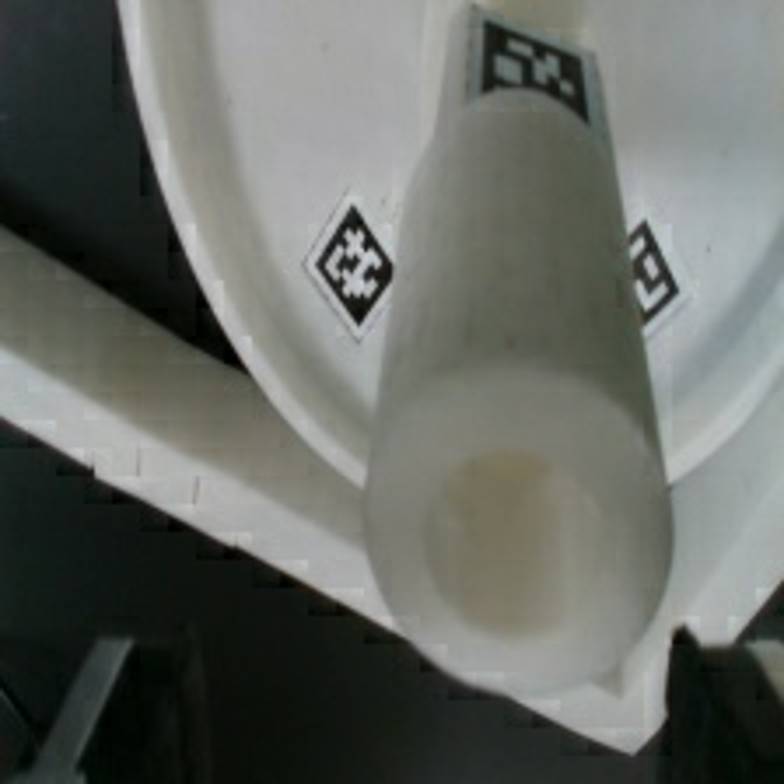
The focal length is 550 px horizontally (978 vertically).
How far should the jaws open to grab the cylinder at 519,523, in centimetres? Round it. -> 4
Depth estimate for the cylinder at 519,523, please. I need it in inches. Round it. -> 4
